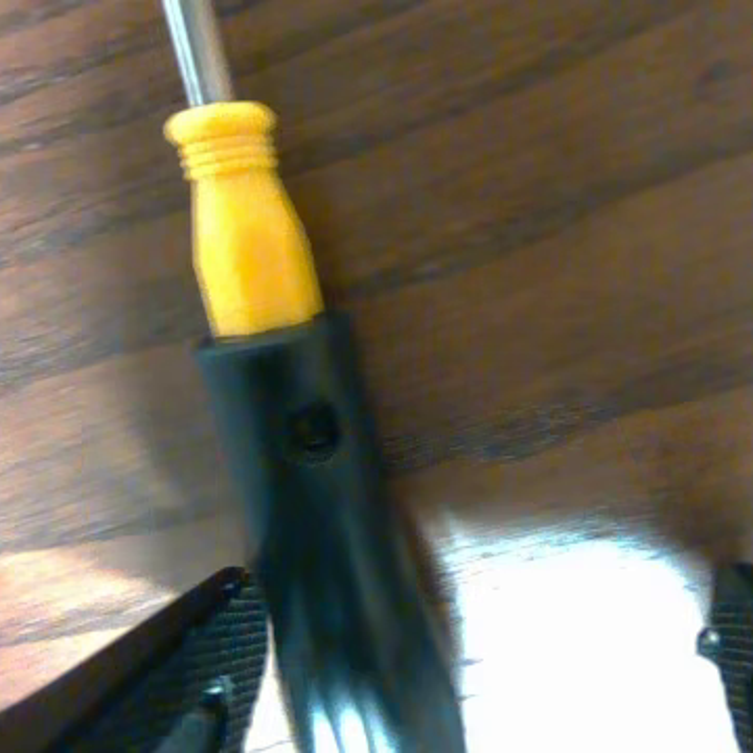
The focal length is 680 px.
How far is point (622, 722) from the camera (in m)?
0.104
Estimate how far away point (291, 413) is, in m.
0.072
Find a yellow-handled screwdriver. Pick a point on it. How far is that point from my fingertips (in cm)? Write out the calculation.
Where the fingertips would meet: pixel (475, 623), depth: about 9.5 cm
Yellow-handled screwdriver: pixel (364, 668), depth: about 8.1 cm
Ahead = object depth - fingertip depth = 8.1 - 9.5 = -1.4 cm
Right of the fingertips: about -1.3 cm
Down from the fingertips: about 0.1 cm
Straight-line distance = sqrt(ahead^2 + right^2 + down^2) = sqrt((-1.4)^2 + (-1.3)^2 + 0.1^2) = 1.9 cm
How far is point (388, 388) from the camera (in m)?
0.089
